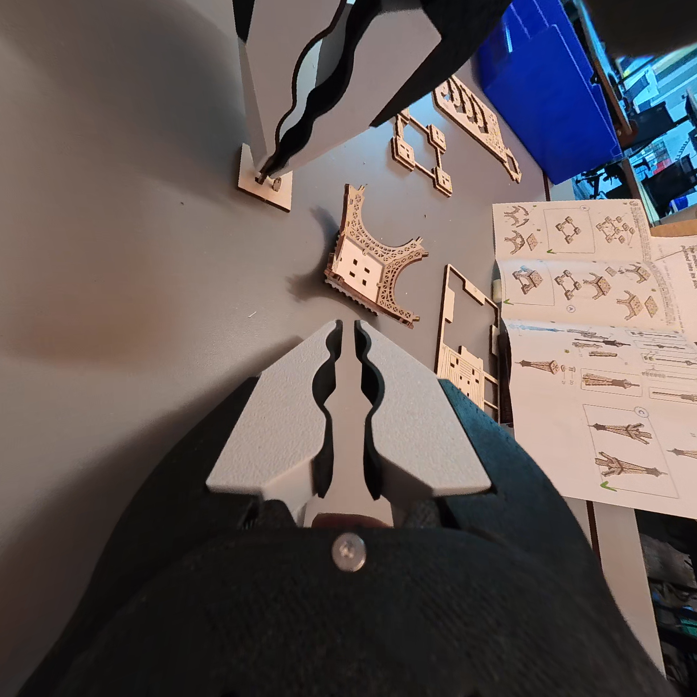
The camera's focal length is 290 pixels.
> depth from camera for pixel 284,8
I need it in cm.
9.8
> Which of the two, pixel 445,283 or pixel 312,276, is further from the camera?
pixel 445,283
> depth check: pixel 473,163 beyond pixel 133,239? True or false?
True.
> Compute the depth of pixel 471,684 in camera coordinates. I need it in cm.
3.7
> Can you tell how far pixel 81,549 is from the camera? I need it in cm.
9.8
